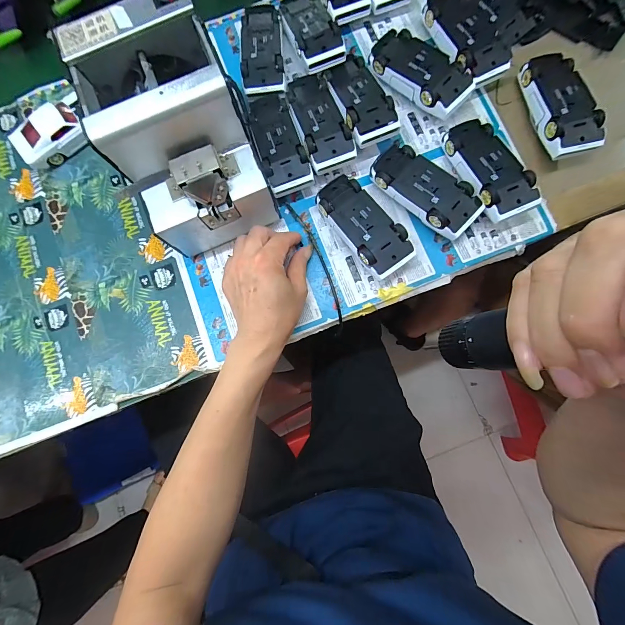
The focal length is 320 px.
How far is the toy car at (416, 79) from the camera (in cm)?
38.3
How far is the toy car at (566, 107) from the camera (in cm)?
37.0
